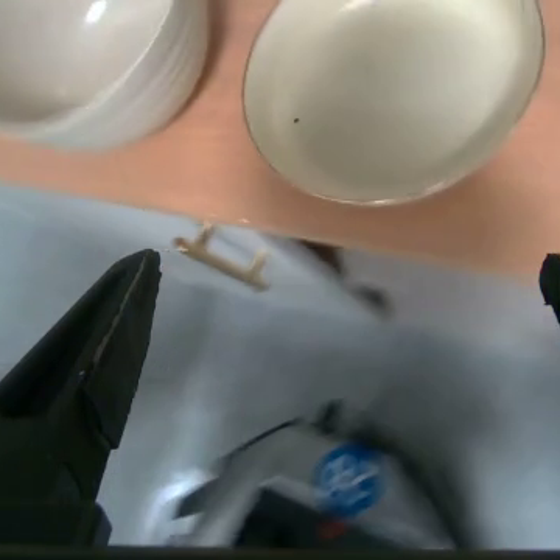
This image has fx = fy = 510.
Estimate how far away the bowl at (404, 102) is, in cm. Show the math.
Real span ≈ 13.9 cm
Endpoints: (245, 102), (528, 102)
Span in the image = 528 − 245 = 283 px
Distance = focal length × real span / span in the image = 510 × 13.9 / 283 = 25.0 cm
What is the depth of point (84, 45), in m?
0.306
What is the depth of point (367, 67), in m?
0.275
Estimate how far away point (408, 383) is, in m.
0.965
